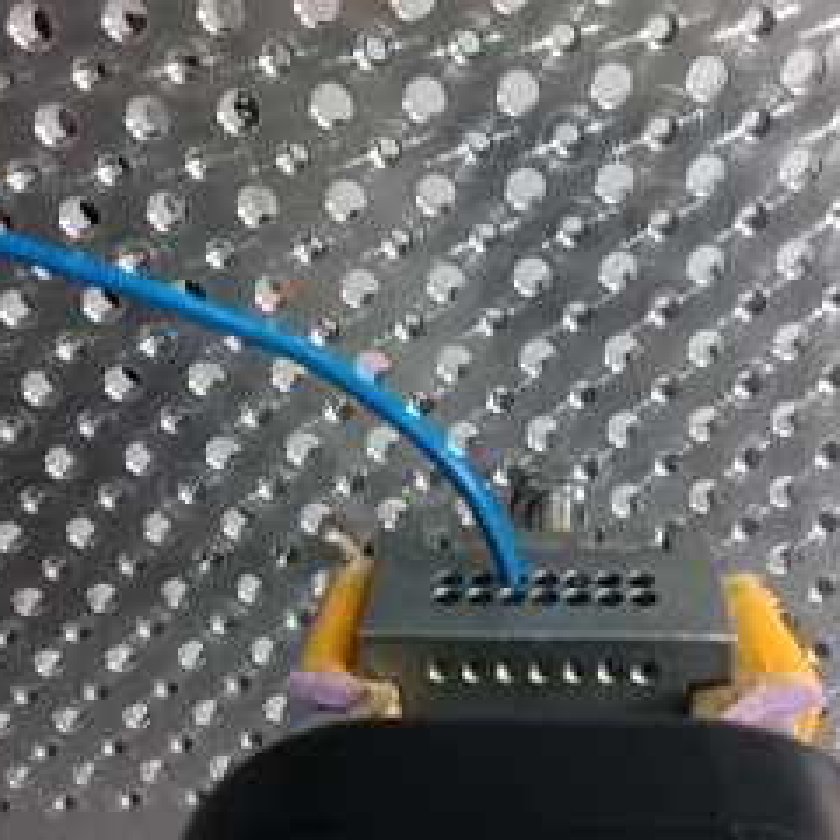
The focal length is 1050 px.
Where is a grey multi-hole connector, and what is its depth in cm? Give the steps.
Position in the image: (593, 642)
Opposite edges: (358, 633), (729, 633)
Size in pixels = 729 - 358 = 371 px
True size ≈ 4.4 cm
Distance = focal length · true size / size in pixels = 1050 · 4.4 / 371 = 12.5 cm
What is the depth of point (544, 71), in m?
0.22
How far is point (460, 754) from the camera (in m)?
0.09
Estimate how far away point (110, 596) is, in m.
0.28
